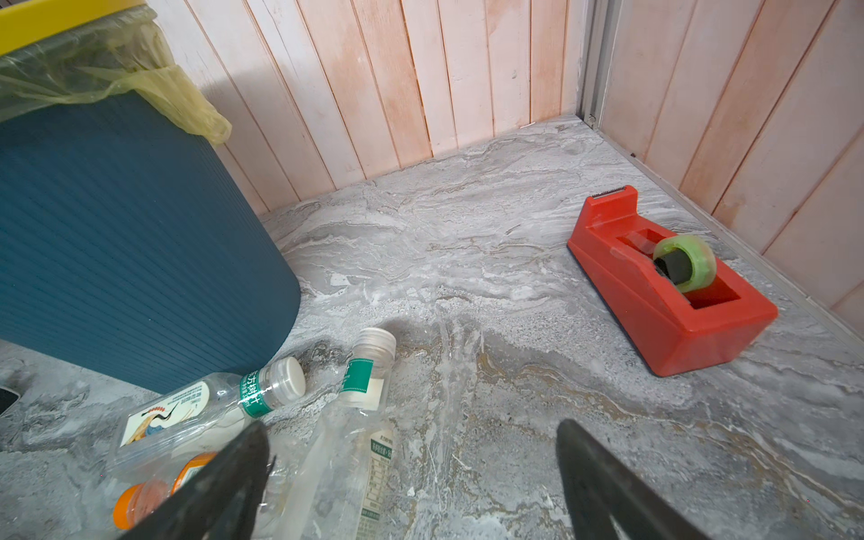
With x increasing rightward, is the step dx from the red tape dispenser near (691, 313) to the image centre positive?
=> no
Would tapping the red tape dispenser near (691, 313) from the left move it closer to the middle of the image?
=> no
